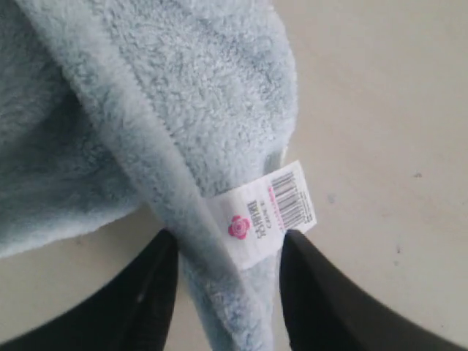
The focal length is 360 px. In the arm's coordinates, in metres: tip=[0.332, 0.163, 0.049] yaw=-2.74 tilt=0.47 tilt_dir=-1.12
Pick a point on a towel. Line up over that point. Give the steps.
Towel: pixel (156, 102)
Spot straight below the gripper: (231, 251)
Error right in the picture ~ -0.025 m
Error up in the picture ~ 0.051 m
Picture right, in the arm's axes = (cos(yaw), sin(yaw)) = (cos(-2.74), sin(-2.74)) = (-0.920, -0.391)
Picture up, in the arm's axes = (-sin(yaw), cos(yaw)) = (0.391, -0.920)
Move = error right * picture right + error up * picture up = -0.025 * (-0.920, -0.391) + 0.051 * (0.391, -0.920) = (0.043, -0.037) m
Target = tip + move = (0.332, 0.163) + (0.043, -0.037) = (0.375, 0.126) m
Length of the move = sqrt(0.043**2 + (-0.037)**2) = 0.057 m
Lined up to begin with (within 0.02 m)? 0.057 >= 0.02, so no
